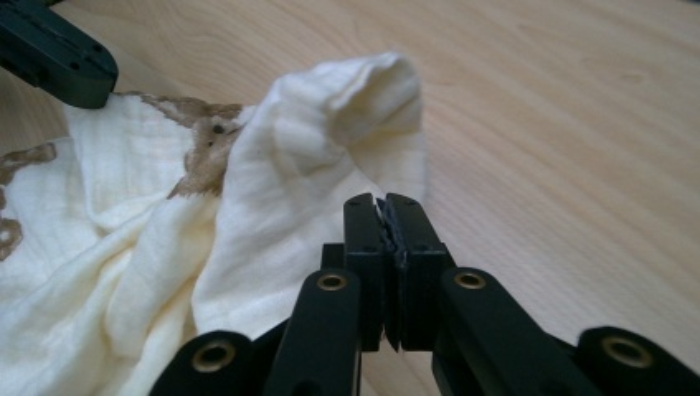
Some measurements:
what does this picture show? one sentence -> a black robot gripper is at a crumpled cream cloth with brown patterns, with part of another black device visible at the top left.
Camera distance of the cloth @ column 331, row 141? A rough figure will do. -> 5 inches.
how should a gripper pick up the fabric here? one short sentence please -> pinch a raised fold gently and lift it slowly so it doesn't slip or snag.
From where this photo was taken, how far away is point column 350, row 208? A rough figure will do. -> 4 inches.
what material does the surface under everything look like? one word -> wood
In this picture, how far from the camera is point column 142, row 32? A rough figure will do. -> 9 inches.
